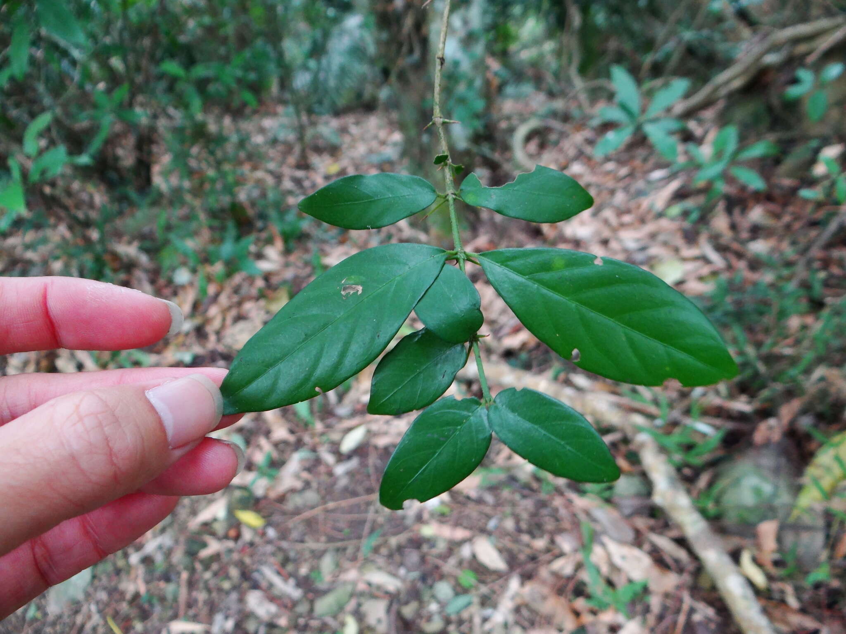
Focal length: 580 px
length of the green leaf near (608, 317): 2.2 in
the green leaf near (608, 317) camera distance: 4.6 in
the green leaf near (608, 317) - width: 0.9 in
